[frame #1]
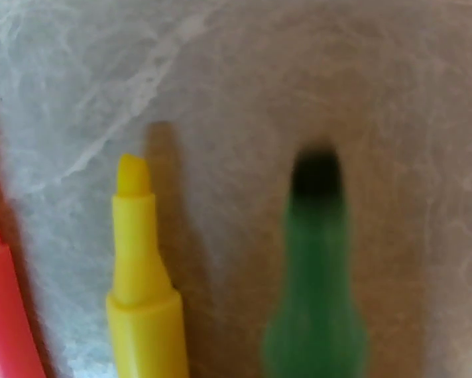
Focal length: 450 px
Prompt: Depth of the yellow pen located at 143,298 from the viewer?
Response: 3 in

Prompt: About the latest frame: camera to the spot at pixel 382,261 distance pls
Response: 3 in

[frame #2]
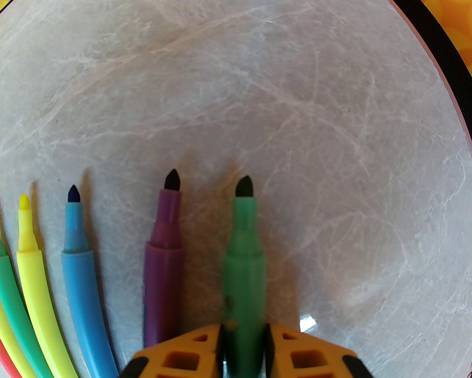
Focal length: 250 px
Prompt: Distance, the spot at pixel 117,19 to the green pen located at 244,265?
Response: 5 in

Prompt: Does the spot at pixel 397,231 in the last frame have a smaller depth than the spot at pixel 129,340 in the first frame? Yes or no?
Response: no

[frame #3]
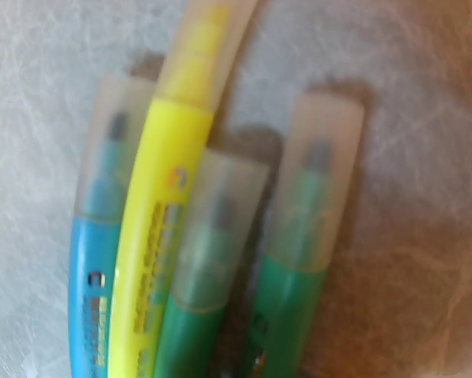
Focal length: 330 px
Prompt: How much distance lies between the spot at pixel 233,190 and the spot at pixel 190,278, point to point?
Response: 1 in

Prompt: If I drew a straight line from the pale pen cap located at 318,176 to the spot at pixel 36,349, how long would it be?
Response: 5 in

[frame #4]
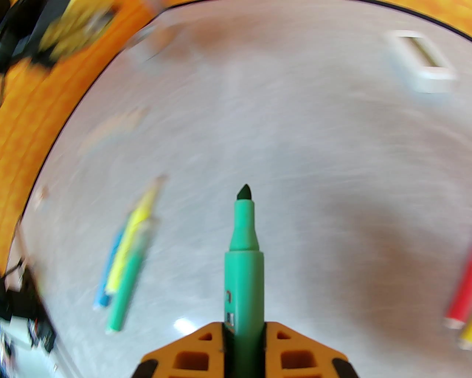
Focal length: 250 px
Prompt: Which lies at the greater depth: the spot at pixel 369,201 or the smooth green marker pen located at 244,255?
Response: the spot at pixel 369,201

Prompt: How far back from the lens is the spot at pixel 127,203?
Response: 11 in

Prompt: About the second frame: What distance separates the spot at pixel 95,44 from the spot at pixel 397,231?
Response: 7 in

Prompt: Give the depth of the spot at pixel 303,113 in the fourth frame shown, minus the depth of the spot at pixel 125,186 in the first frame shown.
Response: 6 in

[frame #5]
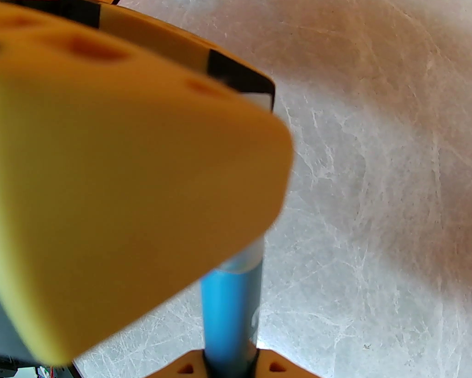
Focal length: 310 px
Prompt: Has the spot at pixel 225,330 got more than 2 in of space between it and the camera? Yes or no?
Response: yes

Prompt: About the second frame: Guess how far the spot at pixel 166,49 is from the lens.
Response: 4 in

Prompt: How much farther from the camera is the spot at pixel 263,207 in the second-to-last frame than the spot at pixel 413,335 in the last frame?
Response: 2 in

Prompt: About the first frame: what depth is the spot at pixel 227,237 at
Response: 3 in

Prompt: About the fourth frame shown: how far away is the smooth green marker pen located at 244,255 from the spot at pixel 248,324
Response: 1 in

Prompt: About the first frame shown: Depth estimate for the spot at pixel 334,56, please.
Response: 3 in

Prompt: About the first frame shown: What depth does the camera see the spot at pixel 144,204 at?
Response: 3 in

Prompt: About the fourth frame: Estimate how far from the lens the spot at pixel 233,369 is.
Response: 3 in

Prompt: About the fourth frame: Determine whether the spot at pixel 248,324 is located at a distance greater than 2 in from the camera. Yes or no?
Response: yes

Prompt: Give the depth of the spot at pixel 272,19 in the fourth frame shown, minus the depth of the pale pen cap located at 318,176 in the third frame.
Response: 9 in

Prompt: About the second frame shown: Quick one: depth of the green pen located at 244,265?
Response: 3 in

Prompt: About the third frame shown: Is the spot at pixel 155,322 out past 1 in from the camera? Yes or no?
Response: yes

